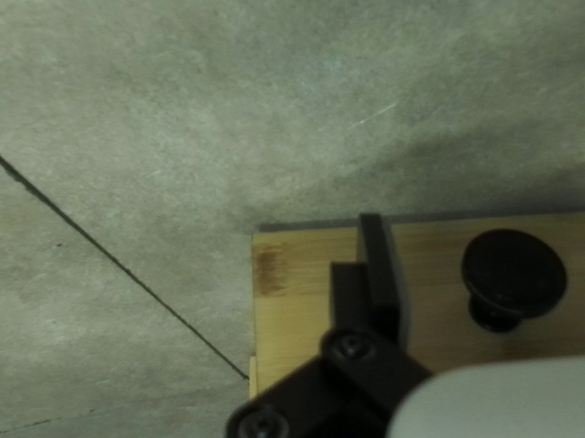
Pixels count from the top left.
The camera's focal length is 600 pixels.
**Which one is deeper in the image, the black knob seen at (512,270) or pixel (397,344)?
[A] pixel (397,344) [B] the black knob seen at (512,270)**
B

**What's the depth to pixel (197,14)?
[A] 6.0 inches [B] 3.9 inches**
A

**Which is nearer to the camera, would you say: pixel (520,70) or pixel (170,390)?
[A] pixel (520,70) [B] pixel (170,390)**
A

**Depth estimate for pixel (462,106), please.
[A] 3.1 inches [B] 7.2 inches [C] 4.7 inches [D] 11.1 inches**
B

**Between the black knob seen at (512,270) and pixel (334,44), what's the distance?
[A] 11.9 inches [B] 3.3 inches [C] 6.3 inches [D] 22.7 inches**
B

